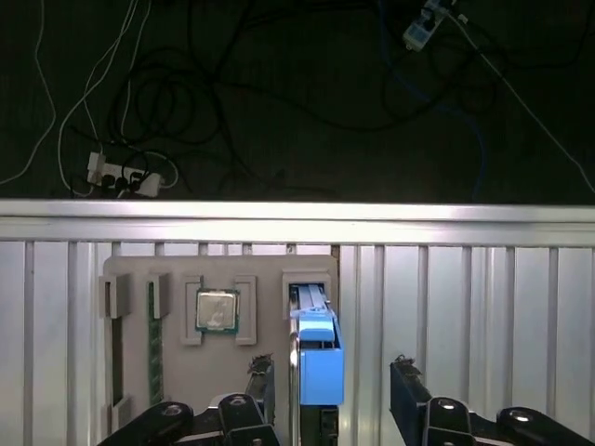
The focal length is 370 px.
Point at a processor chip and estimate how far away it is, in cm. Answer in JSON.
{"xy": [216, 309], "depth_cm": 31.0}
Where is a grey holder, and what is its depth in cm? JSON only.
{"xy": [178, 373], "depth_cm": 32.2}
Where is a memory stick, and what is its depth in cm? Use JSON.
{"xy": [153, 345], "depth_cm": 30.4}
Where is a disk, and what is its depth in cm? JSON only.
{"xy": [316, 357], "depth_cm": 17.2}
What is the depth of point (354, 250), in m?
0.33
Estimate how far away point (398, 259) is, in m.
0.33
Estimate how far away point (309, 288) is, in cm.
27.6
